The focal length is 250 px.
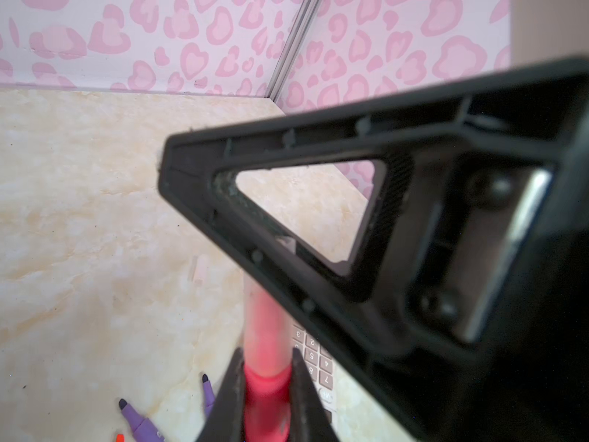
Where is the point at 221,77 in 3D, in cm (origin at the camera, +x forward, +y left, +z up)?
(63.2, 19.5, 35.4)

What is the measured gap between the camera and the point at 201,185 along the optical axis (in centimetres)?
6.1

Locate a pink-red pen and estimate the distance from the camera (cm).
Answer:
[264,397], 6.9 cm

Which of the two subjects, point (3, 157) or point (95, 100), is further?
point (95, 100)

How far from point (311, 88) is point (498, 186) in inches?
30.97

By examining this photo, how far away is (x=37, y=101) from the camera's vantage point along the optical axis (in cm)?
33.3

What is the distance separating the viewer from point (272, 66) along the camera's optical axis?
735mm

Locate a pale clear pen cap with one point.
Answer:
(260, 306)

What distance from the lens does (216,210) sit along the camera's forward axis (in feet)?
0.203

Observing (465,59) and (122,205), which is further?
(465,59)

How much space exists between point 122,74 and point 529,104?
62.0cm

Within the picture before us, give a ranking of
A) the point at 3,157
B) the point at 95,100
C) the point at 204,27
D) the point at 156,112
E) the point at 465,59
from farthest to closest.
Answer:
the point at 465,59
the point at 204,27
the point at 156,112
the point at 95,100
the point at 3,157

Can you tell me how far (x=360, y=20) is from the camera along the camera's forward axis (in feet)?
2.062

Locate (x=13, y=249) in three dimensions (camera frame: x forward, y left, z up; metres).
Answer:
(0.220, 0.289, -0.027)

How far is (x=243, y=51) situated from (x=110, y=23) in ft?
1.018

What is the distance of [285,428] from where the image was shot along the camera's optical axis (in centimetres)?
6.5

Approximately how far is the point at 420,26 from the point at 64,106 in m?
0.709

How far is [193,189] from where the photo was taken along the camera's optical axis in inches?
2.41

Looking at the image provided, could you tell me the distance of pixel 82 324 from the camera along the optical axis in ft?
0.716
